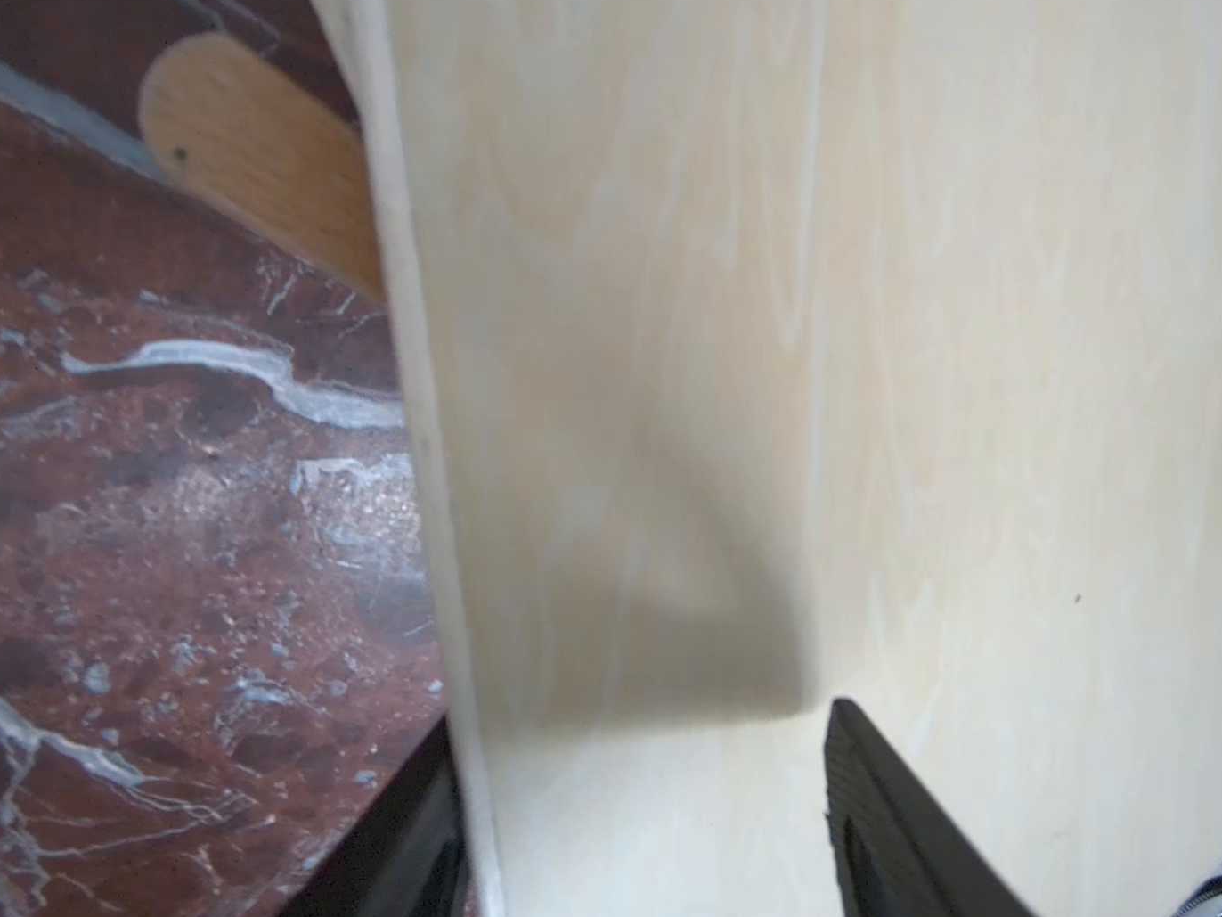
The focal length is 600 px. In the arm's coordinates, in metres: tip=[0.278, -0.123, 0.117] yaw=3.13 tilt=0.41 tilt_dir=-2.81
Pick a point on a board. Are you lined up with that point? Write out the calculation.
Board: at (881, 179)
Going straight down, the gripper lands at: (655, 729)
Offset right in the picture ≈ 0.042 m
Offset up in the picture ≈ 0.077 m
Picture right, in the arm's axes = (cos(yaw), sin(yaw)) = (cos(3.13), sin(3.13)) = (-1.000, 0.012)
Picture up, in the arm's axes = (-sin(yaw), cos(yaw)) = (-0.012, -1.000)
Move = offset right * picture right + offset up * picture up = 0.042 * (-1.000, 0.012) + 0.077 * (-0.012, -1.000) = (-0.043, -0.076) m
New position = tip + move = (0.278, -0.123) + (-0.043, -0.076) = (0.235, -0.199) m
Distance to move = sqrt((-0.043)^2 + (-0.076)^2) = 0.087 m
Lined up (within 0.02 m)? 0.087 >= 0.02, so no
